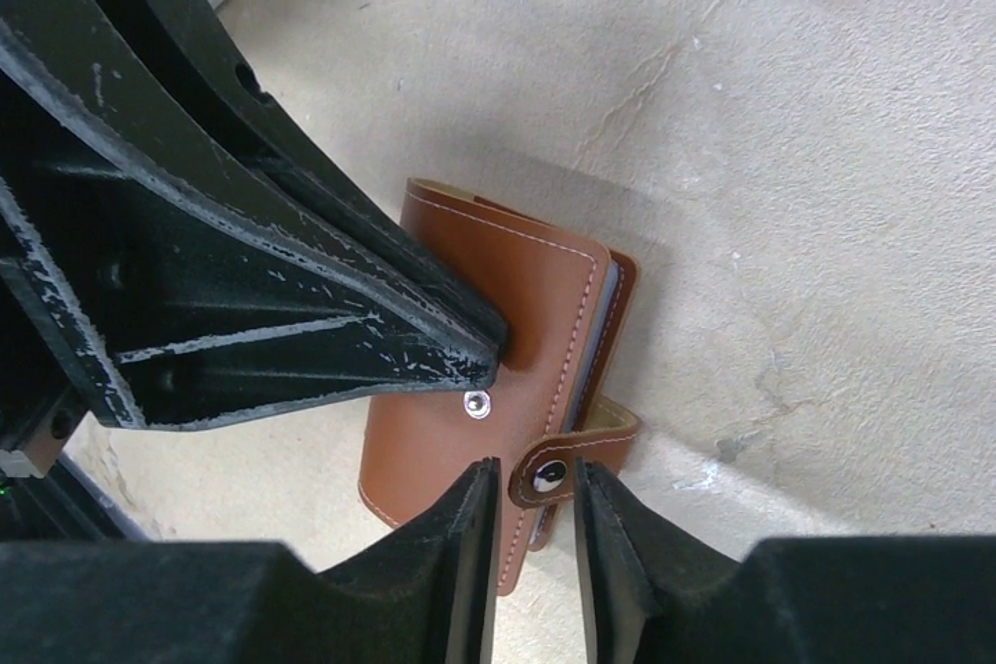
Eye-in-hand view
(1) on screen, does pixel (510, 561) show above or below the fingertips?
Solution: In the picture, pixel (510, 561) is below the fingertips.
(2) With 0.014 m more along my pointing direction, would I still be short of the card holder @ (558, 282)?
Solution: Yes.
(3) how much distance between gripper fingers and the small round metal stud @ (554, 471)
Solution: The distance from the fingertips to the small round metal stud @ (554, 471) is 1.1 cm.
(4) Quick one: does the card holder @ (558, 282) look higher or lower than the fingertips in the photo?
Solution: The card holder @ (558, 282) is higher in the photo.
